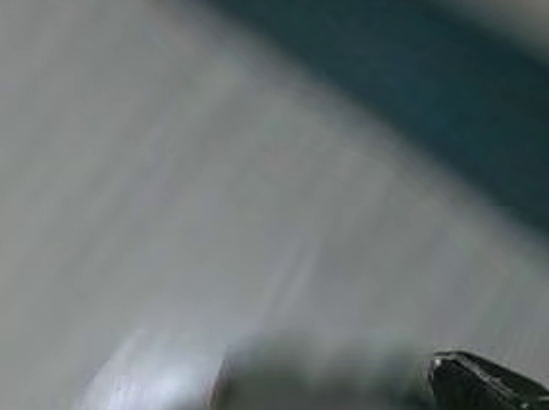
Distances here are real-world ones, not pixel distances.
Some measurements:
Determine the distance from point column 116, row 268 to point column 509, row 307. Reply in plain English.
Just about 28.7 centimetres.
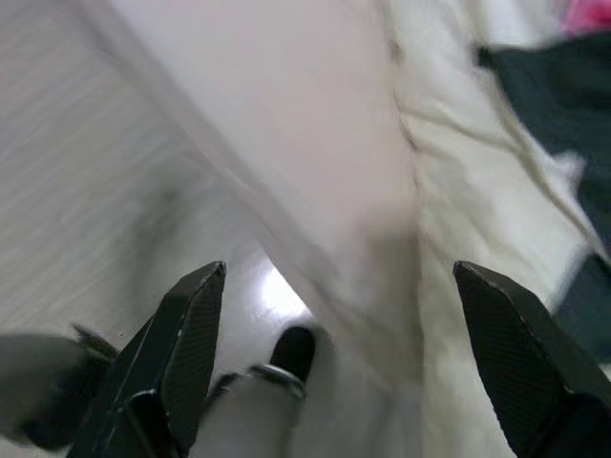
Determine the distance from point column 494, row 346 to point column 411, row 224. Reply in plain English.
Just about 17.2 centimetres.
